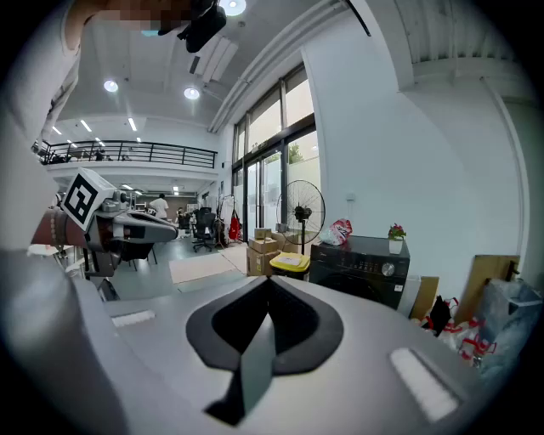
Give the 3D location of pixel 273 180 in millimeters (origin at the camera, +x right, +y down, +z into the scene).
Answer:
(83, -693, 2725)

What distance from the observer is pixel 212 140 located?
186.22 inches

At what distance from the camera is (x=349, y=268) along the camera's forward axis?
0.611m

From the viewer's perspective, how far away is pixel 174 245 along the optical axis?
3.278 metres

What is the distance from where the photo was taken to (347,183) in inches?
50.96

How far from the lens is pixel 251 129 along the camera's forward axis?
3.479m

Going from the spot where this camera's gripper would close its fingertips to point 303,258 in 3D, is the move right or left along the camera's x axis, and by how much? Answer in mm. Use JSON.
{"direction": "right", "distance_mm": 369}

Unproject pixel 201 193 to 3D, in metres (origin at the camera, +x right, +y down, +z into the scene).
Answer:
(-3.318, -0.943, 5.842)

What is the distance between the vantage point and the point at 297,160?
223.5 centimetres

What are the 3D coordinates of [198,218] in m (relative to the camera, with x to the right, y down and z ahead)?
(-1.722, 0.154, 2.880)

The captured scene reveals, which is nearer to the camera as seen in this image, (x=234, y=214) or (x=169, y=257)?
(x=169, y=257)

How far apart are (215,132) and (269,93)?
122.06 inches

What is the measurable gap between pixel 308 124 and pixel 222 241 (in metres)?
3.439

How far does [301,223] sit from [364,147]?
3.730 feet

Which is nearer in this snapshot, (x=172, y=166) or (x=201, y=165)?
(x=172, y=166)

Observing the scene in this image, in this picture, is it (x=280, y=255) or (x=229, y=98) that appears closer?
(x=280, y=255)

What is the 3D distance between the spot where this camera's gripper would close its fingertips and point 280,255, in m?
1.404

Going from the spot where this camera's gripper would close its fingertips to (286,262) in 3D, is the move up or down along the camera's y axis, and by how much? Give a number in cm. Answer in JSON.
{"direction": "down", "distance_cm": 44.0}

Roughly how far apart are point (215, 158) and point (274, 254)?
483.5 cm

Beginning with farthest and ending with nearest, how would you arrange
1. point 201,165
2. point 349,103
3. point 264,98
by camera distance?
point 201,165
point 264,98
point 349,103

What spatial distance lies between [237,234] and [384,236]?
3061 millimetres

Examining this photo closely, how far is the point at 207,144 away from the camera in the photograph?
4626 mm

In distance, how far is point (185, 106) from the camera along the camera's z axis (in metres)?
3.313

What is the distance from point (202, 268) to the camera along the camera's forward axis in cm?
203.9

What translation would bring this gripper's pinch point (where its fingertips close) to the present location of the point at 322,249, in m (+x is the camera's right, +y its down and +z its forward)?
(0.346, 0.182, 0.658)

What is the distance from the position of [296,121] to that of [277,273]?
260.2cm

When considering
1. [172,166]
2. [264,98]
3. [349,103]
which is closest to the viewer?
[349,103]
